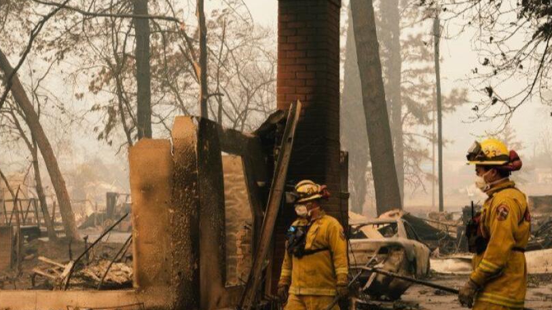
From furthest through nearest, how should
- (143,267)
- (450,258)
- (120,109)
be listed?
(120,109) → (450,258) → (143,267)

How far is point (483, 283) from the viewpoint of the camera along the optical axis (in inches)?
252

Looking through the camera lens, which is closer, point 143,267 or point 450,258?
point 143,267

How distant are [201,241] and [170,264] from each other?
14.8 inches

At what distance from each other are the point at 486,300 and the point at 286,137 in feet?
17.5

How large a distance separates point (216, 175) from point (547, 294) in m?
11.0

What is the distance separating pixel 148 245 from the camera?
9.40 m

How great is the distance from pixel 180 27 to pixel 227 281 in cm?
1712

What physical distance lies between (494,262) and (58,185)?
25426 millimetres

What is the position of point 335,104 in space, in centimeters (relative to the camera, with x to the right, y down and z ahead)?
(80, -68, 1274)

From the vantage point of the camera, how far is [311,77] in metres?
12.3

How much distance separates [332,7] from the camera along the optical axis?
1275 cm

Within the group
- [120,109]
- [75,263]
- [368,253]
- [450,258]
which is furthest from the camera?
[120,109]

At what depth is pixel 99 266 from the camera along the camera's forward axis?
12.1 m

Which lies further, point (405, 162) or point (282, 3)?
point (405, 162)

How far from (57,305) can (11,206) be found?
48108 millimetres

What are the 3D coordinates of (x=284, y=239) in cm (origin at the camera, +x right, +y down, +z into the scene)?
(11, 106, 1185)

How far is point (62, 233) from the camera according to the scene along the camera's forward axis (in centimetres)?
4065

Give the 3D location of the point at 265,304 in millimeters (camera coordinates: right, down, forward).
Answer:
(-121, 1675, 10576)

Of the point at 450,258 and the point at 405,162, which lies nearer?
the point at 450,258

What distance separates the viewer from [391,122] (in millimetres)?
67360

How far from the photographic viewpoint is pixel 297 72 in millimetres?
12348

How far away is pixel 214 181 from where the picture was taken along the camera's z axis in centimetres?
964
